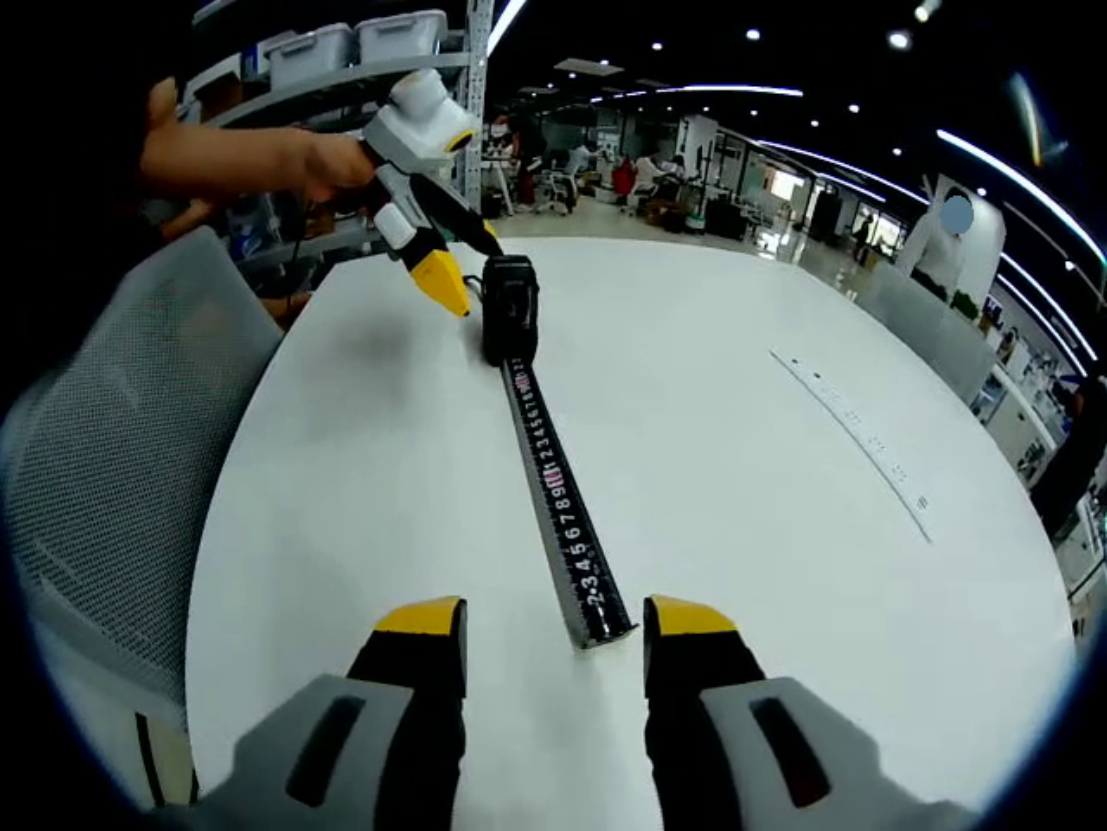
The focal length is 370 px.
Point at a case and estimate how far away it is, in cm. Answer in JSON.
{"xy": [509, 310], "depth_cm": 28.7}
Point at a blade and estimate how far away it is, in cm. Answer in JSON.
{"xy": [549, 473], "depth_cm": 22.3}
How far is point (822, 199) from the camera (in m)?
3.783
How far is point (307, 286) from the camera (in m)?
1.223
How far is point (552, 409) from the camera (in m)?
0.281
